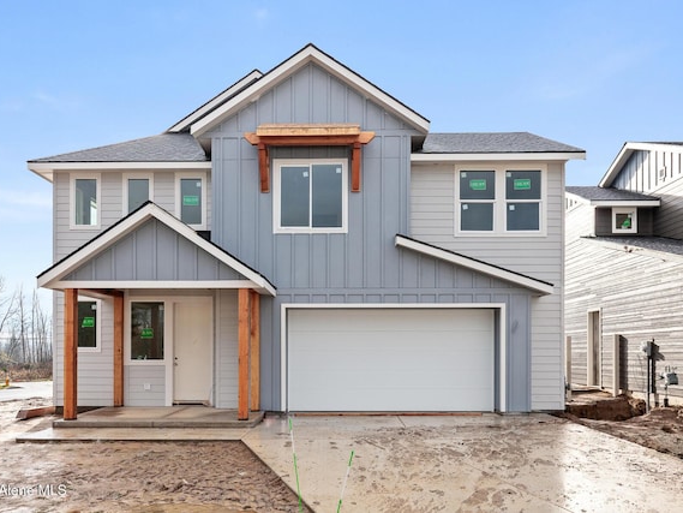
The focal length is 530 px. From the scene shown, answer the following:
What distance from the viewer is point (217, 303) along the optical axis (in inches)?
422

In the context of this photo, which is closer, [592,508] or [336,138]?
[592,508]

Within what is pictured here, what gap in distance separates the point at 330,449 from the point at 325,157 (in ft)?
18.2

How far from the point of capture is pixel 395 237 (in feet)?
34.3

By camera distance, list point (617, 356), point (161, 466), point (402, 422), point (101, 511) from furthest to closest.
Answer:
point (617, 356) > point (402, 422) > point (161, 466) > point (101, 511)

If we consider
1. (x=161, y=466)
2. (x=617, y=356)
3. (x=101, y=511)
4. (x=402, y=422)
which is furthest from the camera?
(x=617, y=356)

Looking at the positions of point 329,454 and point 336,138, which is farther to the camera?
point 336,138

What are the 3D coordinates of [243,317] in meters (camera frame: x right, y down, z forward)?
(-1.70, 1.06, 9.21)

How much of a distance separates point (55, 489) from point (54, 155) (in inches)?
291

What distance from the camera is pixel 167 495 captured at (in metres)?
5.85

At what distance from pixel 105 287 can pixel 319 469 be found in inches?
196

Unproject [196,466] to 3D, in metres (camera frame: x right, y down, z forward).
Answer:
(-1.89, 2.73, 6.92)

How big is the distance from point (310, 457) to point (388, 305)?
12.9 feet

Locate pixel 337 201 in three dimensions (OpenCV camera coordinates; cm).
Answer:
(-7, -110, 1060)

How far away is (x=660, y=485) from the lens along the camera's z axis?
6.14 metres

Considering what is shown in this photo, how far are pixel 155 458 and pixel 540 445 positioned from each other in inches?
217

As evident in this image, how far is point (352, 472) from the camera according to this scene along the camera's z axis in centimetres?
649

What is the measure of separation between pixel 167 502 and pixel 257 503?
0.96m

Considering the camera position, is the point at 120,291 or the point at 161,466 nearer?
the point at 161,466

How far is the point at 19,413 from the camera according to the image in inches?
410

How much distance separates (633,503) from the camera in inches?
220

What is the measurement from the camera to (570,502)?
5.59m

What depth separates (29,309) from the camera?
34540 millimetres
